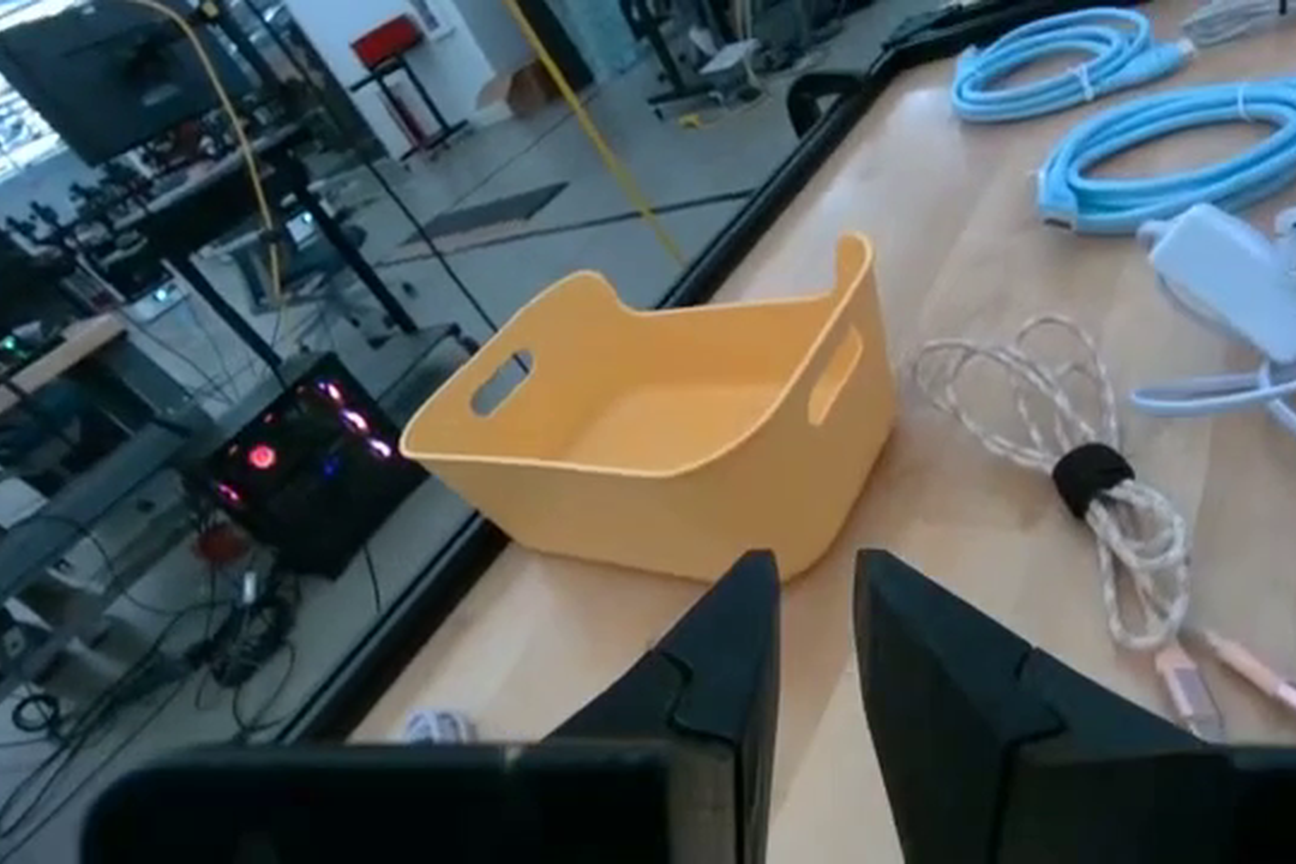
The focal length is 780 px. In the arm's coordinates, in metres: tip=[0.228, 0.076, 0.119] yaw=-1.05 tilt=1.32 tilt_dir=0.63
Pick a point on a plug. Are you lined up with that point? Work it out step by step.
Plug: pixel (1215, 260)
Spot straight below the gripper: below the picture
Error right in the picture ≈ 0.131 m
Error up in the picture ≈ 0.173 m
Picture right, in the arm's axes = (cos(yaw), sin(yaw)) = (cos(-1.05), sin(-1.05)) = (0.498, -0.867)
Picture up, in the arm's axes = (-sin(yaw), cos(yaw)) = (0.867, 0.498)
Move = error right × picture right + error up × picture up = 0.131 × (0.498, -0.867) + 0.173 × (0.867, 0.498) = (0.215, -0.027) m
Target = tip + move = (0.228, 0.076) + (0.215, -0.027) = (0.443, 0.049) m
Distance to move = √(0.215² + (-0.027)²) = 0.217 m
Lined up (within 0.02 m)? 0.217 ≥ 0.02, so no
